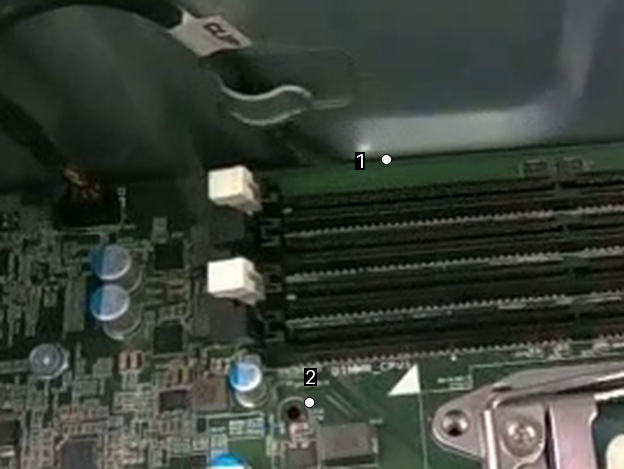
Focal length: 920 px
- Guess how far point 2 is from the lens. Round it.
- The distance between the lens and point 2 is 7 inches.
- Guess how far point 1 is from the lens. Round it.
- Point 1 sits 8 inches from the camera.
